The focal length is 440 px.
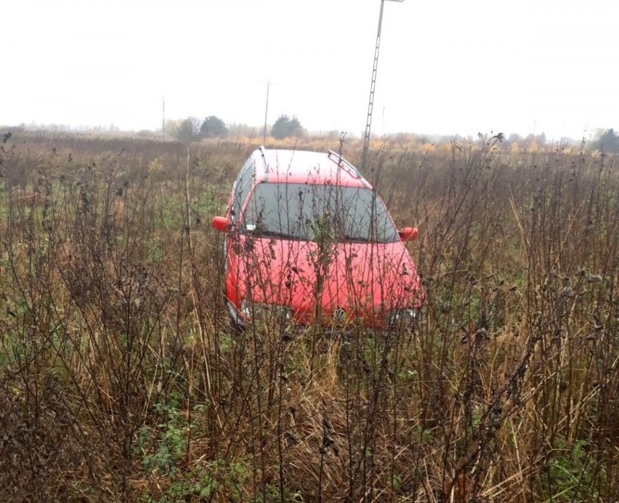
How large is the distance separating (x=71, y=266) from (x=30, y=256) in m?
0.34

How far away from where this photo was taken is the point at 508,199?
6.92 metres

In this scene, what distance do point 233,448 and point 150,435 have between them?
50cm

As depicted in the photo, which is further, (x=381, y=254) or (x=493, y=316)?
(x=381, y=254)

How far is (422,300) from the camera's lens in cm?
274

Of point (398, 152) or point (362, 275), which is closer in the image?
point (362, 275)

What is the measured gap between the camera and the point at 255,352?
2268 mm

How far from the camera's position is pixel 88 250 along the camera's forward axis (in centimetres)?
307

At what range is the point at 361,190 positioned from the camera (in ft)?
15.6

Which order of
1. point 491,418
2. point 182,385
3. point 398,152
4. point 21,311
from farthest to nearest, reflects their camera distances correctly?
1. point 398,152
2. point 21,311
3. point 182,385
4. point 491,418

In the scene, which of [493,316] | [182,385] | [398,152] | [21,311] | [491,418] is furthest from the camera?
[398,152]

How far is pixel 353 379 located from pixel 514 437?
38.1 inches

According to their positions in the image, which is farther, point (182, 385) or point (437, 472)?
point (182, 385)

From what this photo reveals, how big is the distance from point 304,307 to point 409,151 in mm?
16528

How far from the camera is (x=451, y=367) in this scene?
2.90 m

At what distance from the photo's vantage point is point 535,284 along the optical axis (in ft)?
9.45

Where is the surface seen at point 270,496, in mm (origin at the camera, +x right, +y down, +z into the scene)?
(-189, 1193, 2145)

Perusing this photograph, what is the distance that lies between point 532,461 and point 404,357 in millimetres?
1111

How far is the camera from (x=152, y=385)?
2.69 metres

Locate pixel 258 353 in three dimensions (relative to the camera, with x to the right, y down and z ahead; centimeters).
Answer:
(-28, 56, 241)

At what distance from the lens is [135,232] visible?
3557 millimetres

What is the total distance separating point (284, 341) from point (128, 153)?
13375 mm

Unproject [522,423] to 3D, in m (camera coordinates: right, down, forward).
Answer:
(1.18, 0.95, 2.44)
